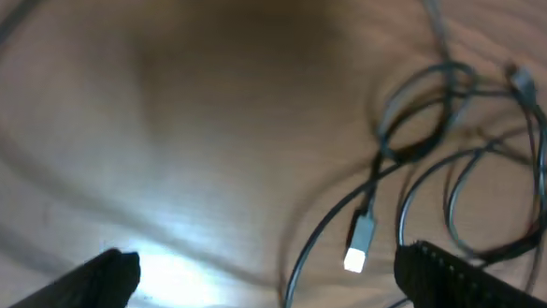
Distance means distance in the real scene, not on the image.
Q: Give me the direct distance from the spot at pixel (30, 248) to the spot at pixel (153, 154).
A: about 8.5 centimetres
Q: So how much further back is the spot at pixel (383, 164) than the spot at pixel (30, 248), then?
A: about 6.0 centimetres
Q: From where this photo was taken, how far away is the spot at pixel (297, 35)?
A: about 19.8 centimetres
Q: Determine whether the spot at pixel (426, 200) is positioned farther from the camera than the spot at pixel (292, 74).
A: yes
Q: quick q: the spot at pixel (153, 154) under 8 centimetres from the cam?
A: no
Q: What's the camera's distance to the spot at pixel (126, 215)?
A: about 17.9 centimetres
